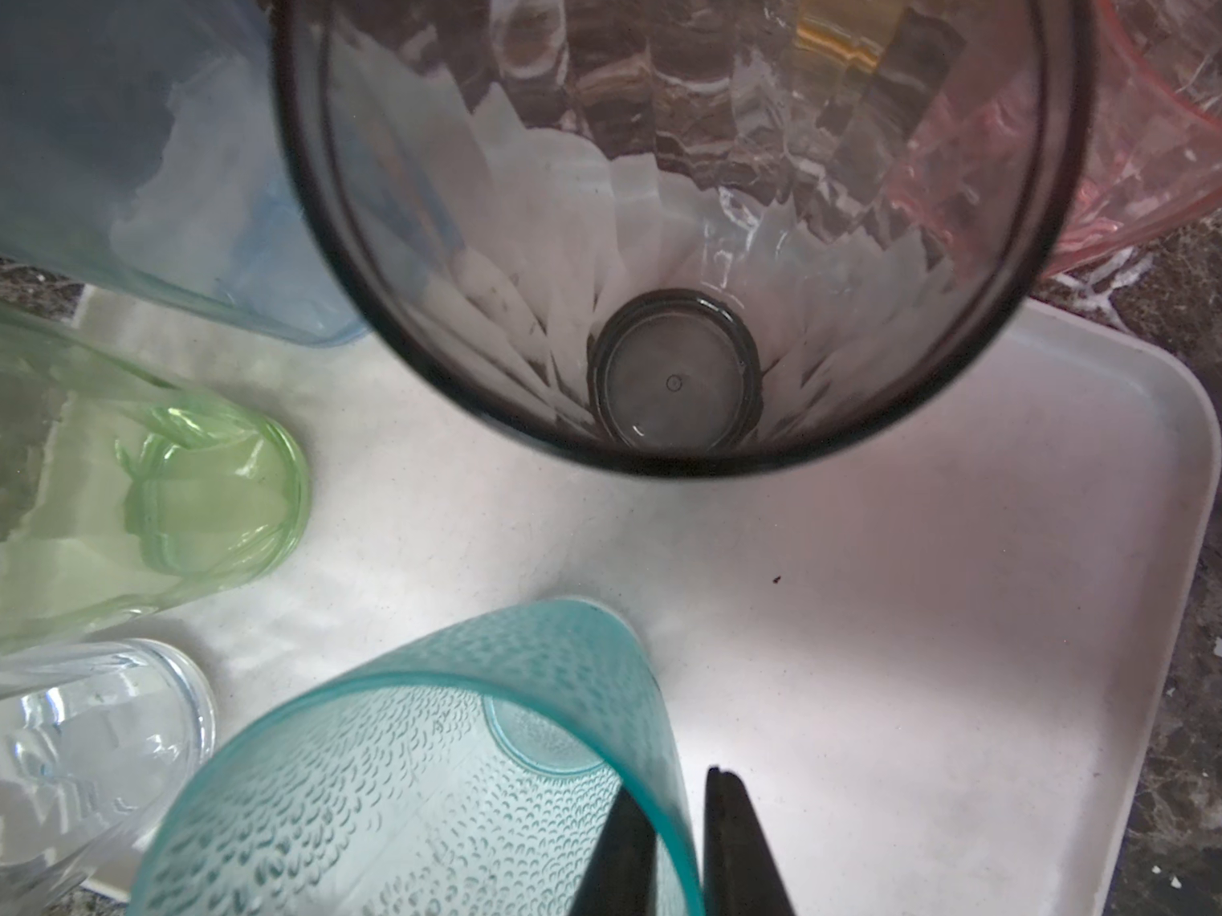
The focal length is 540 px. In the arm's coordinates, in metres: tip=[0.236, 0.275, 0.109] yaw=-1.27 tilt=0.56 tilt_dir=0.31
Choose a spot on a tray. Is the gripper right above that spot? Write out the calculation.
Tray: at (905, 613)
Spot straight below the gripper: (680, 673)
Offset right in the picture ~ 0.080 m
Offset up in the picture ~ 0.020 m
Picture right, in the arm's axes = (cos(yaw), sin(yaw)) = (cos(-1.27), sin(-1.27)) = (0.296, -0.955)
Picture up, in the arm's axes = (-sin(yaw), cos(yaw)) = (0.955, 0.296)
Move = offset right * picture right + offset up * picture up = 0.080 * (0.296, -0.955) + 0.020 * (0.955, 0.296) = (0.043, -0.070) m
Goal = tip + move = (0.236, 0.275) + (0.043, -0.070) = (0.279, 0.205) m
Length of the move = sqrt(0.043**2 + (-0.070)**2) = 0.082 m
Lined up (within 0.02 m)? 0.082 >= 0.02, so no
